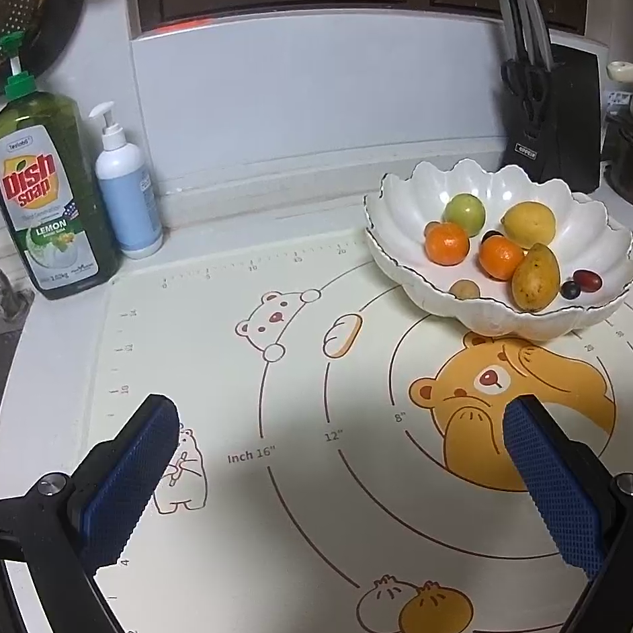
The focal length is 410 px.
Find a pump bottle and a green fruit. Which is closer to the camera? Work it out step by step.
Pump bottle: pixel (127, 189), depth ≈ 40.3 cm
Green fruit: pixel (465, 212), depth ≈ 44.3 cm
Comparison: 40.3 < 44.3
Closer to the camera: pump bottle
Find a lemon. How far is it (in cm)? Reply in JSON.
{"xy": [529, 223], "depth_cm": 41.2}
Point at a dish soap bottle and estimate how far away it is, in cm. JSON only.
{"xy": [43, 189], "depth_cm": 32.7}
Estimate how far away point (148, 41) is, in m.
0.38
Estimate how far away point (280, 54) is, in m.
0.44
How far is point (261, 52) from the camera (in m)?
0.43
